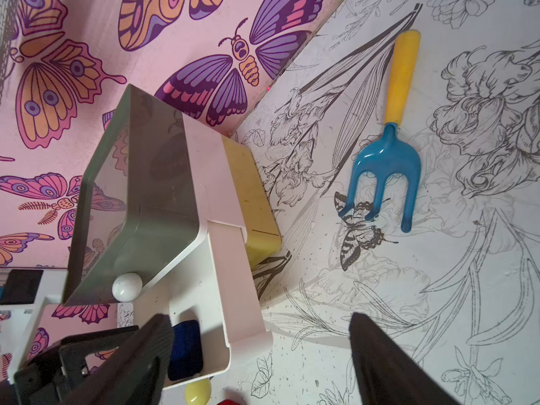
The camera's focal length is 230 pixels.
What would the camera-frame (x forward, y right, z down) coordinates of the yellow knob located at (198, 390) be, in inches, if you shifted the origin to the gripper's fingertips?
[5.8, -2.6, 5.5]

so where's the yellow handle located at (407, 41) relative to the camera? x, y, z please, in inches, axes x forward, y right, z down.
[10.1, 6.6, -6.5]

